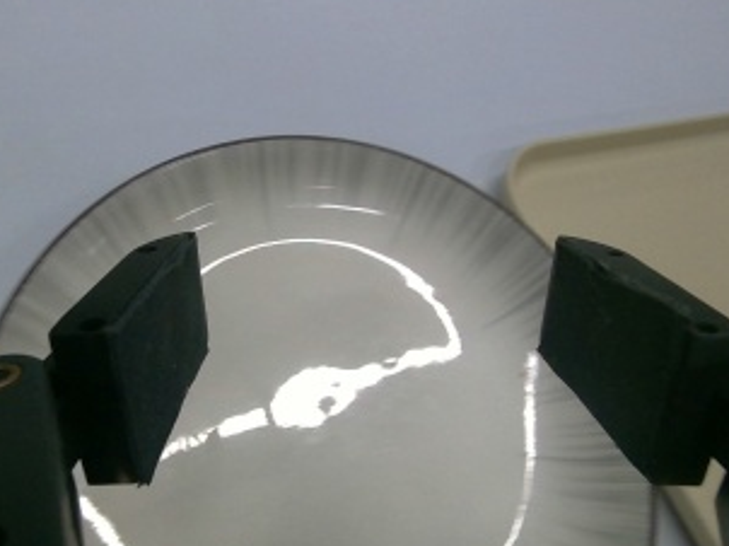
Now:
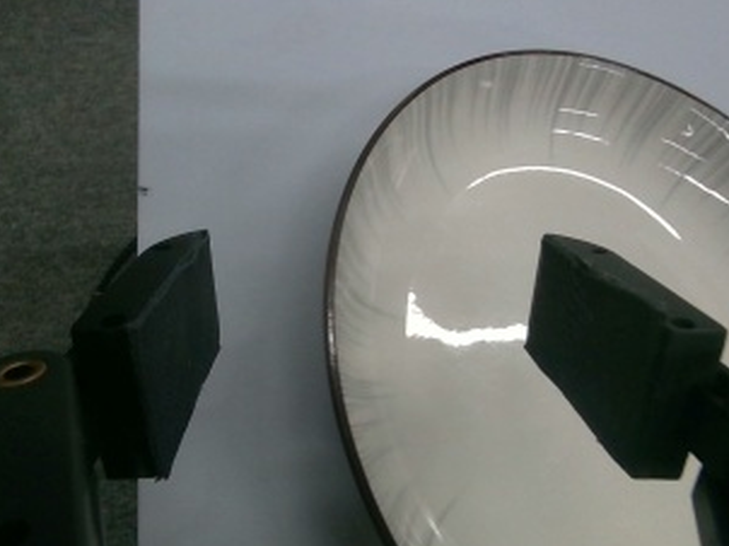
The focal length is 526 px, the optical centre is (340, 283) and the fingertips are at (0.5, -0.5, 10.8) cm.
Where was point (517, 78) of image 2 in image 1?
[205, 172]
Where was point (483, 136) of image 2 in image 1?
[192, 228]
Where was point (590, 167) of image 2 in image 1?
[313, 231]
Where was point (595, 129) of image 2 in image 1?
[307, 197]
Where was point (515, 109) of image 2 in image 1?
[218, 197]
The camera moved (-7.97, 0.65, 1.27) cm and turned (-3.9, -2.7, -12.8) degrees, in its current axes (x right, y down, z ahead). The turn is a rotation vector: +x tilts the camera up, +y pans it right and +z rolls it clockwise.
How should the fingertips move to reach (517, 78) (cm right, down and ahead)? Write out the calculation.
In image 1: (205, 172)
Lens distortion: small
Corrected for the turn = (205, 172) rotated by (3.9, 2.7, 12.8) degrees = (261, 111)
Shift in x = 261 - 517 = -256 px
Pixels from centre = 261 - 340 = -79 px
Depth = (focal length * move right - pixels from centre * move ahead) / shift = (526 * (-7.97) - (-79) * 1.27) / (-256) = (-4192.22 - (-100.33)) / (-256) = -4091.89 / (-256) = 16.0 cm
Right of the camera = (x - centre x) * depth / focal length = (517 - 340) * 16.0 / 526 = 5.4 cm
Down from the camera = (y - centre y) * depth / focal length = (78 - 283) * 16.0 / 526 = -6.2 cm
From the fingertips = (right, down, depth) - fingertips = (5.4, -6.2, 16.0) - (0.5, -0.5, 10.8) = (4.9, -5.7, 5.2) cm
Between the fingers? no
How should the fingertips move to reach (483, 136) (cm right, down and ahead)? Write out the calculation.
In image 1: (192, 228)
Lens distortion: small
Corrected for the turn = (192, 228) rotated by (3.9, 2.7, 12.8) degrees = (236, 164)
Shift in x = 236 - 483 = -247 px
Pixels from centre = 236 - 340 = -104 px
Depth = (focal length * move right - pixels from centre * move ahead) / shift = (526 * (-7.97) - (-104) * 1.27) / (-247) = (-4192.22 - (-132.08)) / (-247) = -4060.14 / (-247) = 16.4 cm
Right of the camera = (x - centre x) * depth / focal length = (483 - 340) * 16.4 / 526 = 4.5 cm
Down from the camera = (y - centre y) * depth / focal length = (136 - 283) * 16.4 / 526 = -4.6 cm
From the fingertips = (right, down, depth) - fingertips = (4.5, -4.6, 16.4) - (0.5, -0.5, 10.8) = (4.0, -4.1, 5.6) cm
Between the fingers? no
